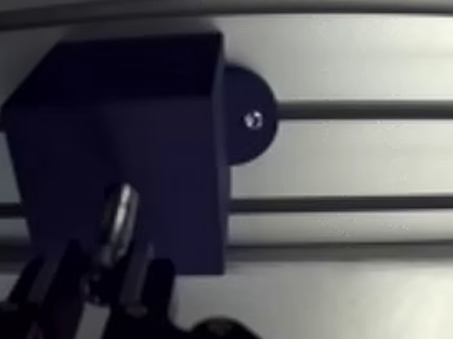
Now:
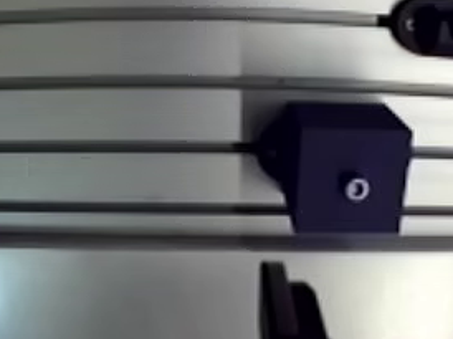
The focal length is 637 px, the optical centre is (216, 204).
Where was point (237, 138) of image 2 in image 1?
out of view
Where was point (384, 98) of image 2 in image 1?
[221, 23]
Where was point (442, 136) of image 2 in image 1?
[334, 82]
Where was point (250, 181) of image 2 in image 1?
hidden
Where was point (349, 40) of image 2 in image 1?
out of view
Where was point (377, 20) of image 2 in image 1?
out of view
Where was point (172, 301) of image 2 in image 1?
out of view
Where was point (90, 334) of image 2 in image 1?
out of view
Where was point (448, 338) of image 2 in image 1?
out of view
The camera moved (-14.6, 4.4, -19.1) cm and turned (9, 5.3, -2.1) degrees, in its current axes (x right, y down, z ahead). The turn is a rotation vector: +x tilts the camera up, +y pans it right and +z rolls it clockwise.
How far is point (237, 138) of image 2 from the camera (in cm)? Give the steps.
Match in image 1: out of view, so can't triangulate
Estimated depth: about 46.9 cm
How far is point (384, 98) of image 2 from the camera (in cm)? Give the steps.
Match in image 1: (221, 23)
Lens distortion: too large to triangulate
Estimated depth: about 45.9 cm
